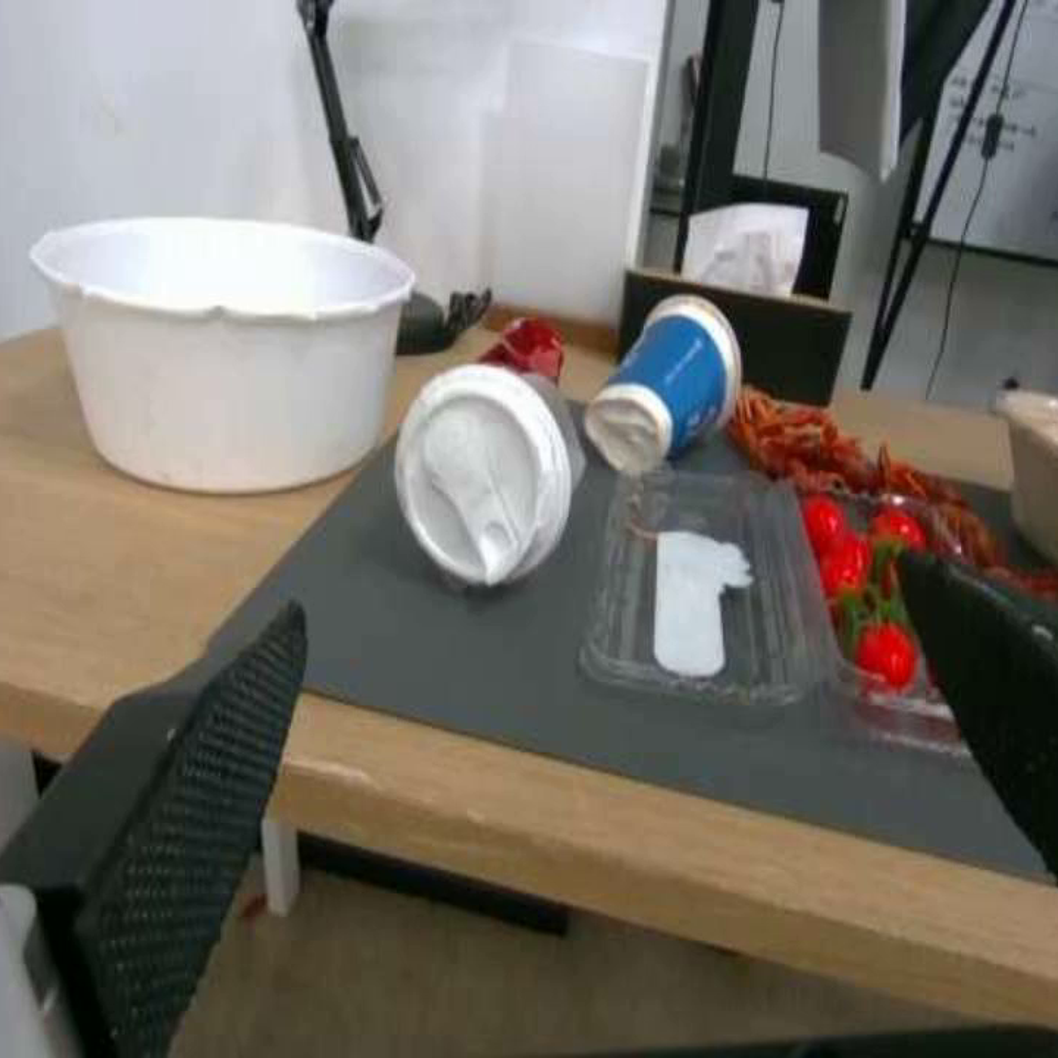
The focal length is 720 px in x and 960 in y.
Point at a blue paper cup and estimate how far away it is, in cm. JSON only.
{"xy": [672, 391], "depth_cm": 51.6}
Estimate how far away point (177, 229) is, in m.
0.534
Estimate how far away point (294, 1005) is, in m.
1.039
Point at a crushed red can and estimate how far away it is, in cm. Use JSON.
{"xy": [531, 343], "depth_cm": 58.9}
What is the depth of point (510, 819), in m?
0.262
